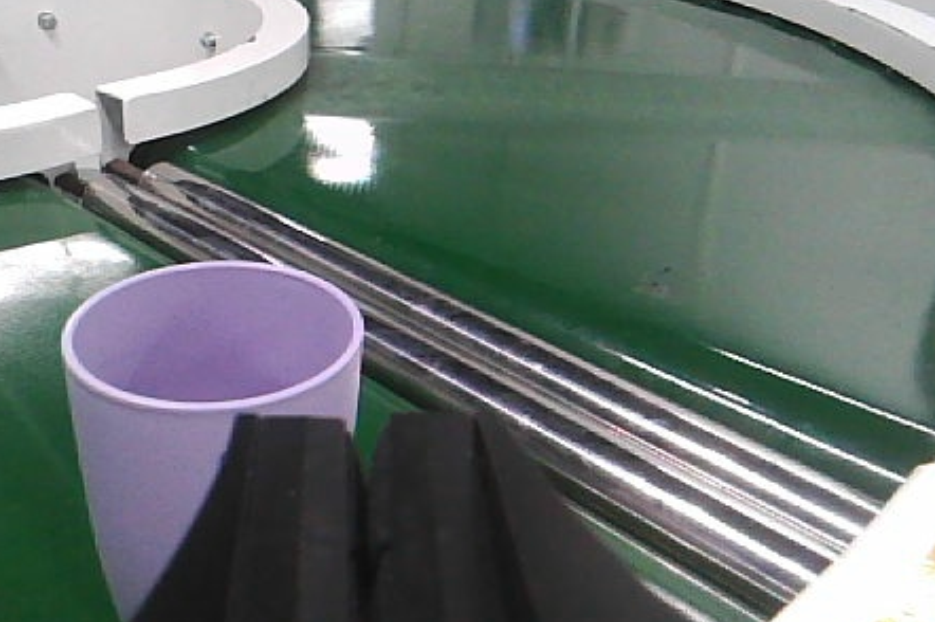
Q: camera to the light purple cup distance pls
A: Roughly 306 mm
